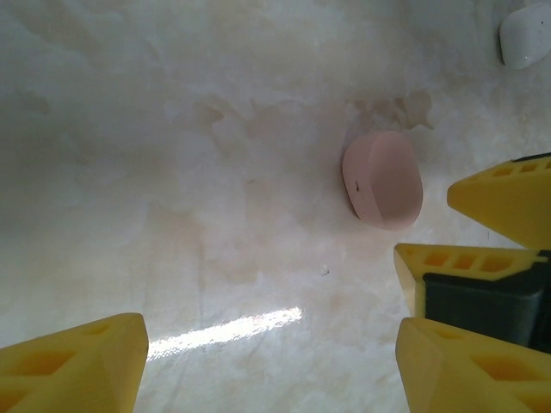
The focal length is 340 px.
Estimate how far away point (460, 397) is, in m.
0.06
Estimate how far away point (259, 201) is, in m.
0.17
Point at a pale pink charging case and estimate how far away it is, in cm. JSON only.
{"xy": [381, 175], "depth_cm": 18.4}
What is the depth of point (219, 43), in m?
0.15
